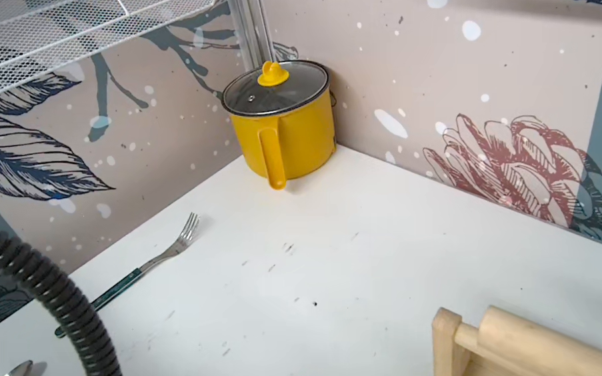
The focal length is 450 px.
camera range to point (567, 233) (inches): 20.9
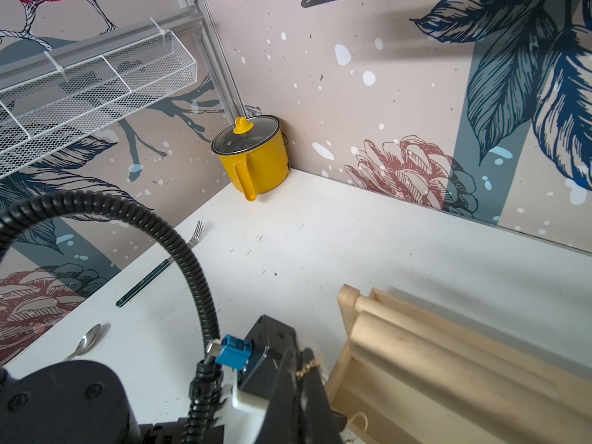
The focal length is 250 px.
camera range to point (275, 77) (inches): 22.2
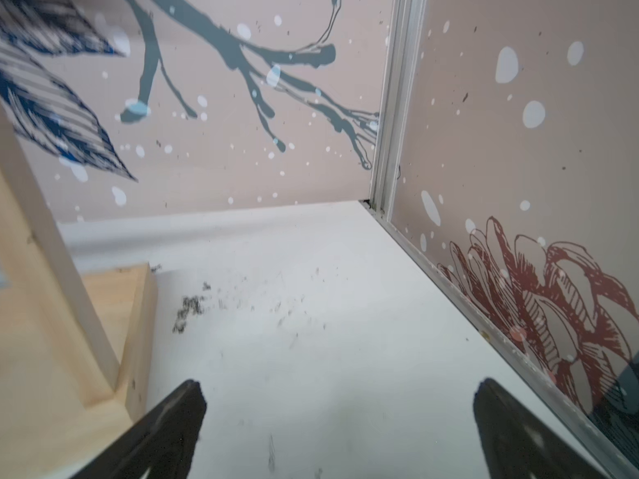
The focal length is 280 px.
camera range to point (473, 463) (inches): 7.3
